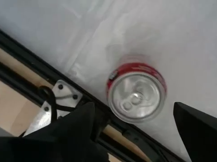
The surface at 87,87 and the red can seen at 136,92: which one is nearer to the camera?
the red can seen at 136,92
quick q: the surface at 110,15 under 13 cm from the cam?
no
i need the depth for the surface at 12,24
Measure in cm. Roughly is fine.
26 cm
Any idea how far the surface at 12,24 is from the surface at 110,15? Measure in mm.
167 mm
